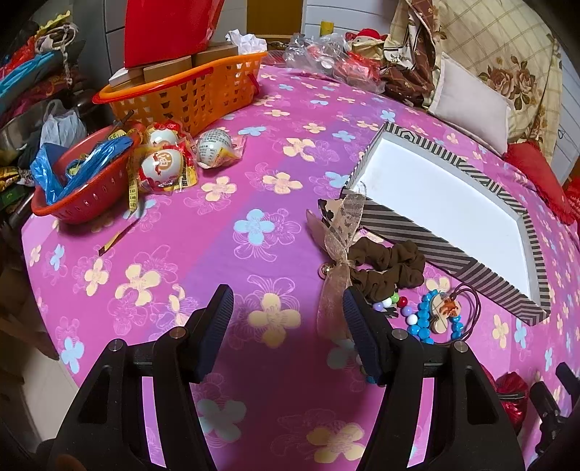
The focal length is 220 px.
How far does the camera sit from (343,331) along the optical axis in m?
0.15

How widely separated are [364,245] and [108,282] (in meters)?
0.24

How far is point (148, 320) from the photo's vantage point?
148 mm

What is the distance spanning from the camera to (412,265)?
0.18 metres

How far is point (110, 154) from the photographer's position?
0.16m

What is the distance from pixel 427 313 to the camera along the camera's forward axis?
6.10 inches

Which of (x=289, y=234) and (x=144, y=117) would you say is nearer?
(x=289, y=234)

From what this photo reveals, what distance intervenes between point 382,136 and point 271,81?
13.51 inches

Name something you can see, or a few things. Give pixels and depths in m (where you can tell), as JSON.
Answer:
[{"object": "red bowl", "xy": [80, 181]}, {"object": "orange basket", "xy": [189, 91], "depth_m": 0.244}, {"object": "sheer ribbon", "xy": [339, 254], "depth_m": 0.165}]

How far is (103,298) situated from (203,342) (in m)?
0.17

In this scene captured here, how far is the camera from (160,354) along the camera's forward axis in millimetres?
60

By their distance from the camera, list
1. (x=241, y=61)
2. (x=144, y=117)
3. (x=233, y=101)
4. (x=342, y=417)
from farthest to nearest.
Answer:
(x=233, y=101), (x=241, y=61), (x=144, y=117), (x=342, y=417)

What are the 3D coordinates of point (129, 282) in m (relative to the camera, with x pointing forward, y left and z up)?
(0.166, 0.145, -0.041)

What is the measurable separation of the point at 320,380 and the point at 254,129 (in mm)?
345

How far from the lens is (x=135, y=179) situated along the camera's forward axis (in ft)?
0.67

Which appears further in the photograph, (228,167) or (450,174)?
(450,174)

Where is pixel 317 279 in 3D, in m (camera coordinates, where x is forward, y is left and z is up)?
(0.182, -0.026, -0.035)

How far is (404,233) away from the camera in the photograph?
0.619 feet
